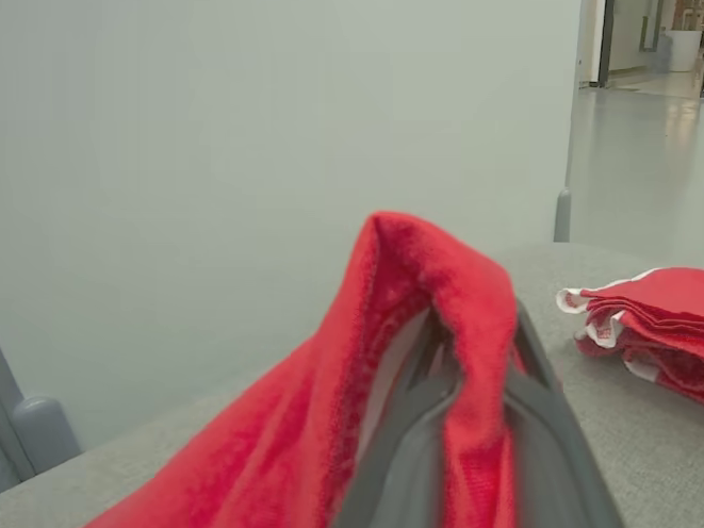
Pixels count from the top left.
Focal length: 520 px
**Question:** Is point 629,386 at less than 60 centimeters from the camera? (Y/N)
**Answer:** Y.

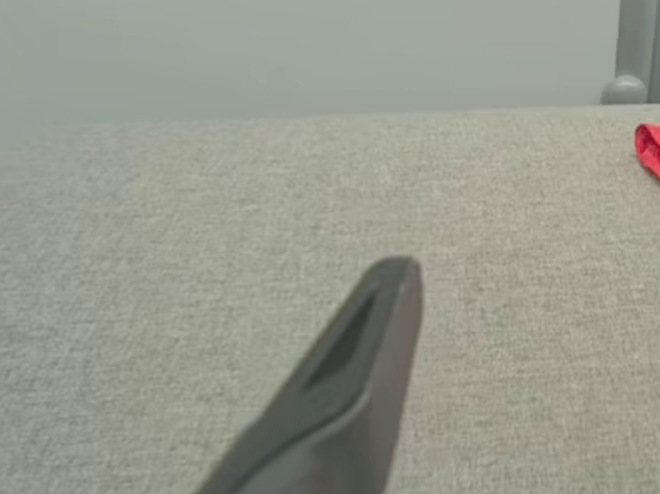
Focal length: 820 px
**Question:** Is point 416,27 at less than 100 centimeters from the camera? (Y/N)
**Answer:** Y.

